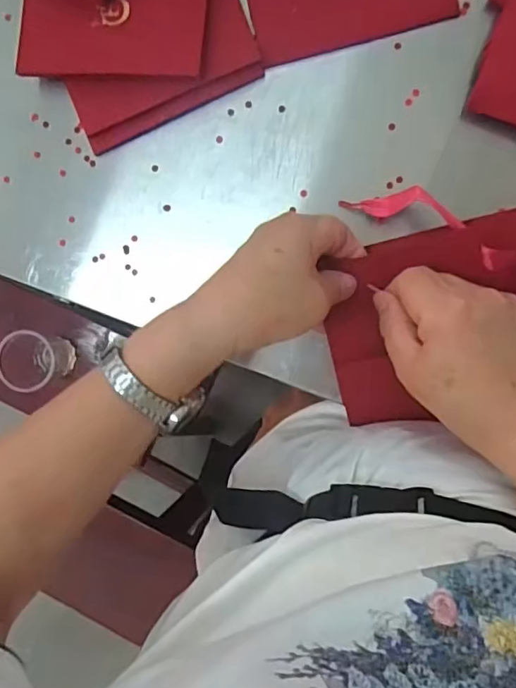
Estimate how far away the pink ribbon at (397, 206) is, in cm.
35.7
